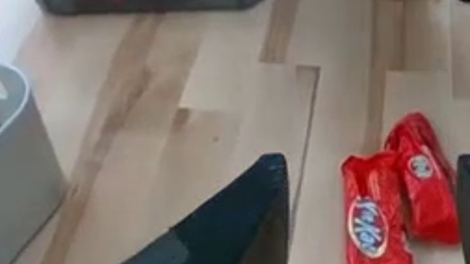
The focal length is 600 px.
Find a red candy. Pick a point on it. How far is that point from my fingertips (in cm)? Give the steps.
Where the fingertips would meet: pixel (375, 180), depth ≈ 11.0 cm
Red candy: pixel (378, 251), depth ≈ 30.0 cm
Forward = object depth - fingertip depth = 30.0 - 11.0 = 19.0 cm
Right of the fingertips ≈ 1.9 cm
Down from the fingertips ≈ 6.9 cm
Distance = √(forward² + right² + down²) = √(19.0² + 1.9² + 6.9²) = 20.3 cm
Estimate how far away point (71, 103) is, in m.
0.393
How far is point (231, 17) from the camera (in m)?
0.445
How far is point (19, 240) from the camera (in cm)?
31.7
